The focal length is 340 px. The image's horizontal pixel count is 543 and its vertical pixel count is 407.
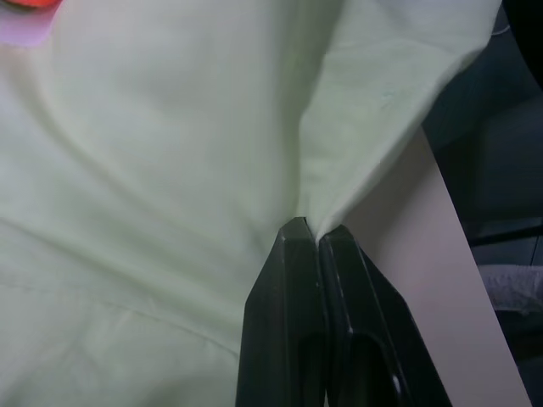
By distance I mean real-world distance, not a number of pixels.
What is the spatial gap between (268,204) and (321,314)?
44mm

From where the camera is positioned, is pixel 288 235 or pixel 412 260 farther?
pixel 412 260

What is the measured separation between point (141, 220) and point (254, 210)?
3.4 centimetres

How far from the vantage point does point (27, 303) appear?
0.305 ft

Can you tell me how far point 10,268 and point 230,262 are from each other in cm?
6.4

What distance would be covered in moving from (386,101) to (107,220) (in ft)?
0.292

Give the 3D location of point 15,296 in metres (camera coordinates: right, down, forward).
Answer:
(-0.072, 0.026, 0.093)

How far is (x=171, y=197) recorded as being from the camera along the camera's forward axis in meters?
0.101

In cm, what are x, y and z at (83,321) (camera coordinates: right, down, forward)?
(-5.3, 3.3, 9.3)

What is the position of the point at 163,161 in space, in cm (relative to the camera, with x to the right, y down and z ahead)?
(-3.3, -1.3, 10.2)

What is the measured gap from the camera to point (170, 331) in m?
0.093

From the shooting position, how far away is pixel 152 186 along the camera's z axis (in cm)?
10.2

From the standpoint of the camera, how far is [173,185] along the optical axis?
101mm

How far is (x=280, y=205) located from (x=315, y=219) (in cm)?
1.4

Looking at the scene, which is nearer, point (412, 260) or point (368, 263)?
point (368, 263)

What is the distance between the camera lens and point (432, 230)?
0.111m

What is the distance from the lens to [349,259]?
71mm

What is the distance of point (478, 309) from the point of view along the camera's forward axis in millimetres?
110

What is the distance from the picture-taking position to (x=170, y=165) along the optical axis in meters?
0.102
